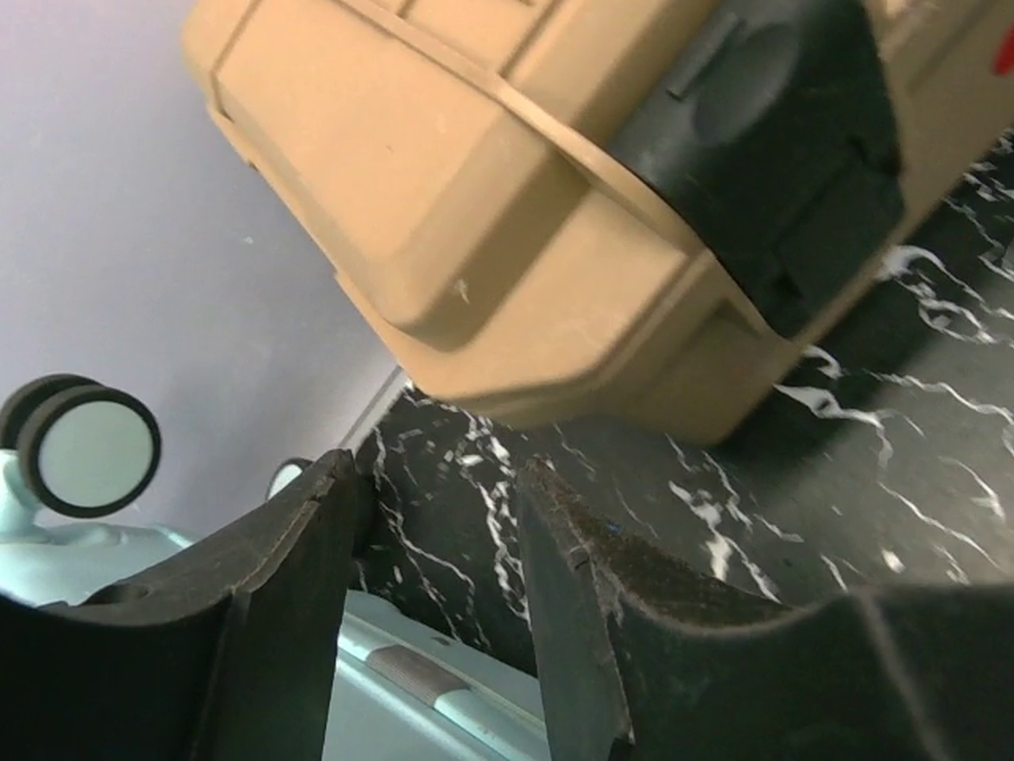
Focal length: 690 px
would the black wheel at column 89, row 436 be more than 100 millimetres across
no
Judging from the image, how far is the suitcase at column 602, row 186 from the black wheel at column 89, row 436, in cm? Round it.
I get 26 centimetres.
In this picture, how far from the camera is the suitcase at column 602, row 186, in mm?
144 millimetres from the camera.
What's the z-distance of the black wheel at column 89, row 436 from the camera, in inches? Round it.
Somewhere near 12 inches.
